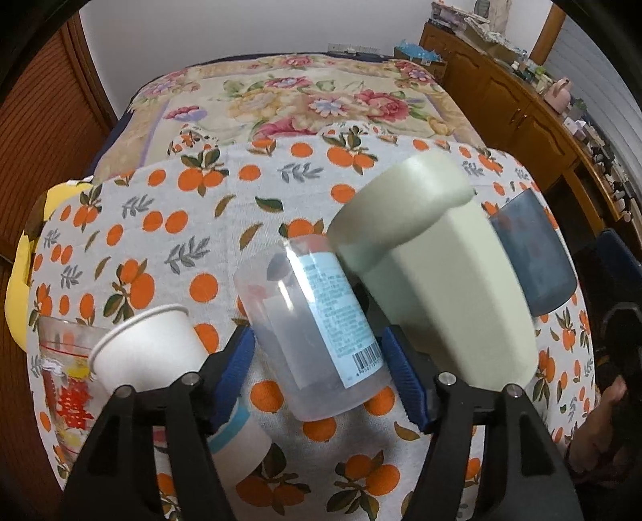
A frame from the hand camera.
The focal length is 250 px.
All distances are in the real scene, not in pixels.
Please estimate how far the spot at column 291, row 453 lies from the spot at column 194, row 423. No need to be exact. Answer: The distance is about 10 cm.
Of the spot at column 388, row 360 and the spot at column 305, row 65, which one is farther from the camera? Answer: The spot at column 305, row 65 is further away.
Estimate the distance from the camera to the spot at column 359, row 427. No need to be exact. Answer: I'd say 13 cm.
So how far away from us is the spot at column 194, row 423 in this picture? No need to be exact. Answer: 5 cm.
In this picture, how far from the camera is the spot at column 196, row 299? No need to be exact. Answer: 15 cm, roughly.
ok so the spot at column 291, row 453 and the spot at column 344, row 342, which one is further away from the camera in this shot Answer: the spot at column 291, row 453
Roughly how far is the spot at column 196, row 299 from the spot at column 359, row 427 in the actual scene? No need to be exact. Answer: That's roughly 13 cm.
